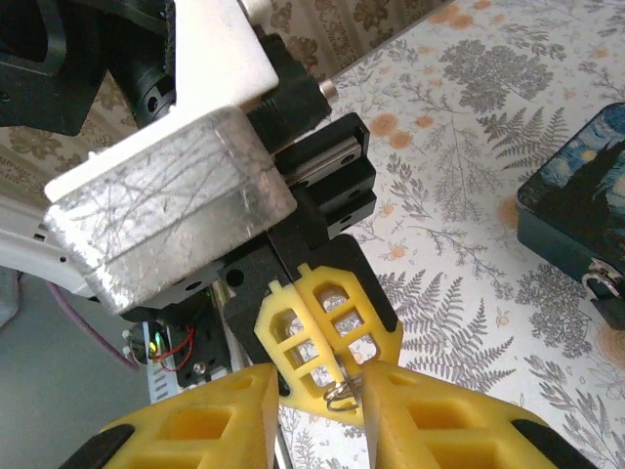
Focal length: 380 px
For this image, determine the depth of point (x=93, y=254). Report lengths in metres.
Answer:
0.067 m.
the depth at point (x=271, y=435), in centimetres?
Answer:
8.1 cm.
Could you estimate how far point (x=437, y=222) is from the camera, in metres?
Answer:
0.423 m.
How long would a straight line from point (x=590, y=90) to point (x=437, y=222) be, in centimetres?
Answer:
22.7 cm.
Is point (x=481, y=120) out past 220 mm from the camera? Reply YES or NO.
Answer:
YES.
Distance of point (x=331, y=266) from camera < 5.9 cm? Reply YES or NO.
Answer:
NO.
